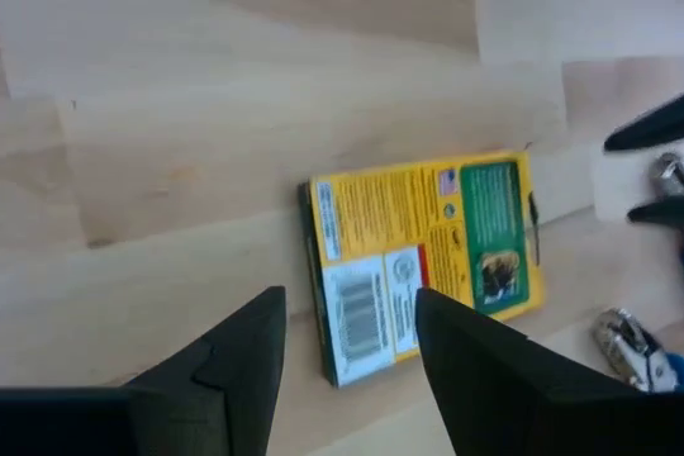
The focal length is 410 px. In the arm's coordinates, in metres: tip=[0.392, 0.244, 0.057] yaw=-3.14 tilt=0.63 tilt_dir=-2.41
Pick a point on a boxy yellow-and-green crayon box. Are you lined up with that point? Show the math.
Boxy yellow-and-green crayon box: at (416, 226)
Where the gripper would land if it went straight down: (293, 293)
Offset right in the picture ≈ 0.043 m
Offset up in the picture ≈ 0.023 m
Picture right, in the arm's axes = (cos(yaw), sin(yaw)) = (cos(-3.14), sin(-3.14)) = (-1.000, -0.002)
Picture up, in the arm's axes = (-sin(yaw), cos(yaw)) = (0.002, -1.000)
Move = offset right × picture right + offset up × picture up = 0.043 × (-1.000, -0.002) + 0.023 × (0.002, -1.000) = (-0.043, -0.023) m
New position = tip + move = (0.392, 0.244) + (-0.043, -0.023) = (0.349, 0.221) m
Length of the move = √((-0.043)² + (-0.023)²) = 0.049 m
Lined up (within 0.02 m)? 0.049 ≥ 0.02, so no
